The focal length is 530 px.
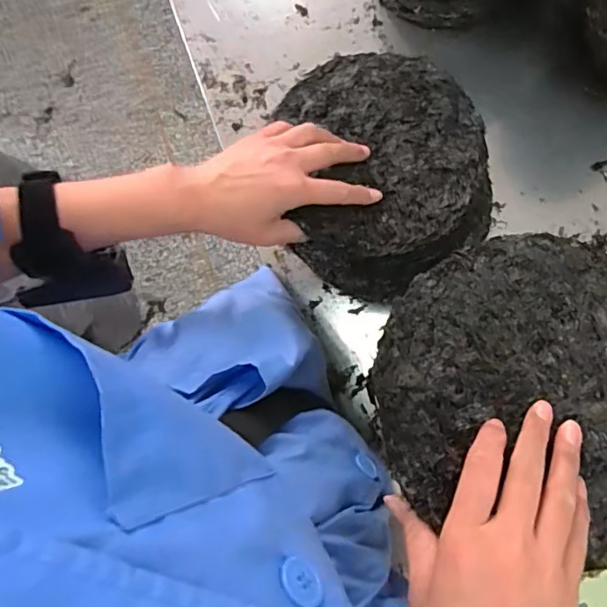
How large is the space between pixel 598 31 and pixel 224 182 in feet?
1.431

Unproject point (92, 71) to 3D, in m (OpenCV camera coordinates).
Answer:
(-0.616, -0.724, 1.752)

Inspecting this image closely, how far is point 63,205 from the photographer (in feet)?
1.306

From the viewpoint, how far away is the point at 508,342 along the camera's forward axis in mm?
329

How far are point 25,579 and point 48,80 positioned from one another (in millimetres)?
1896

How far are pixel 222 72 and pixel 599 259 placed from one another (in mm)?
583

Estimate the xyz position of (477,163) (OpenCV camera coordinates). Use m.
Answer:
(0.156, -0.125, 0.442)

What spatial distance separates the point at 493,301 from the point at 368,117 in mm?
234

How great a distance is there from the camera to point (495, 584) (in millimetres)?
252

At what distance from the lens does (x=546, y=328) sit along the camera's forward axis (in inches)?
12.77

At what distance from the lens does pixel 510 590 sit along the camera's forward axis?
0.249 meters

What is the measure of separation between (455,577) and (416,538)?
0.150 feet

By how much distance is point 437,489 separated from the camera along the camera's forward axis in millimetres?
316

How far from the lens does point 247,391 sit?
38.0 centimetres

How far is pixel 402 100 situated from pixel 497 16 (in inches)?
11.58

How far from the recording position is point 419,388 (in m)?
0.334

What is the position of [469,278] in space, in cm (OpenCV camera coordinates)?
(11.3, -1.7, 34.0)

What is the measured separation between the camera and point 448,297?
341 mm
